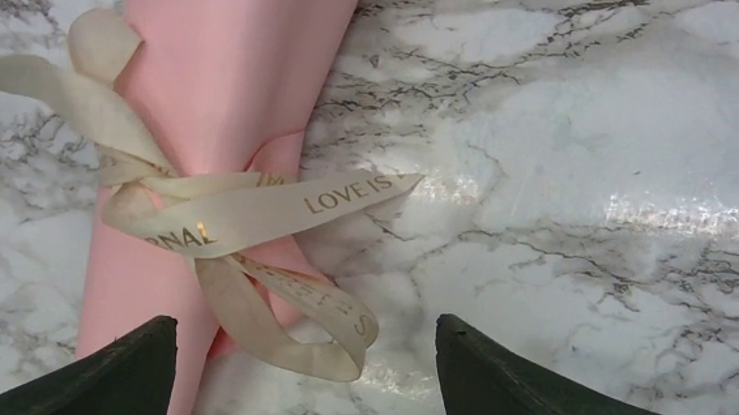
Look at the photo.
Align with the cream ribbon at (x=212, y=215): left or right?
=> Left
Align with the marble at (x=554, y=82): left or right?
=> Right
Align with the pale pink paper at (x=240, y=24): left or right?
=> Left
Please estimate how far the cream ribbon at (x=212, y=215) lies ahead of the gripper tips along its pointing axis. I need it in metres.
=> 0.064 metres
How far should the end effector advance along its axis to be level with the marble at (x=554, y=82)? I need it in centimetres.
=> 12.6 centimetres
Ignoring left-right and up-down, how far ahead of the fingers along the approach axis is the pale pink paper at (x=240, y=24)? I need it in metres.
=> 0.123 metres
